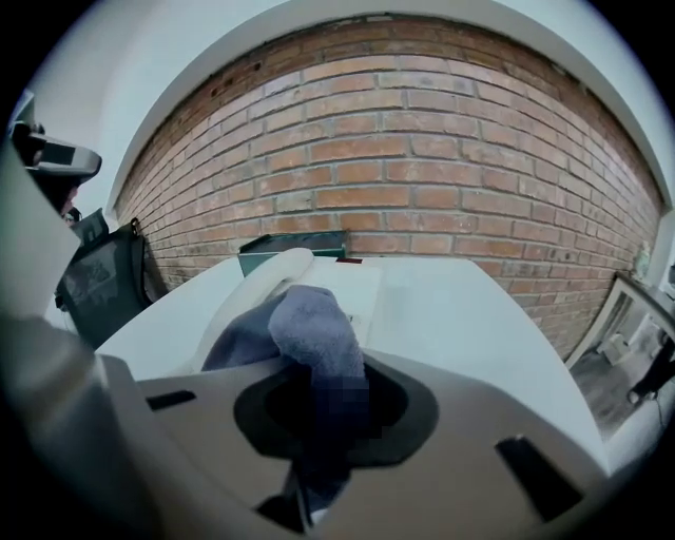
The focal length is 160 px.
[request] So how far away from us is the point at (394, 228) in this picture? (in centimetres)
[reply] Roughly 38.2 centimetres from the viewpoint.
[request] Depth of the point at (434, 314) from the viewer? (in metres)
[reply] Roughly 0.221 metres from the viewpoint.
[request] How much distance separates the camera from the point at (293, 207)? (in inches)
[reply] The depth is 16.4 inches.
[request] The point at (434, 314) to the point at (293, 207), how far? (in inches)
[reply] Around 16.4 inches, point to point.
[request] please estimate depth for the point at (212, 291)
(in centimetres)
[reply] Estimated at 32.6 centimetres.
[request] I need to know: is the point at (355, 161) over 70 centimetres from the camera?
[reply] Nope.
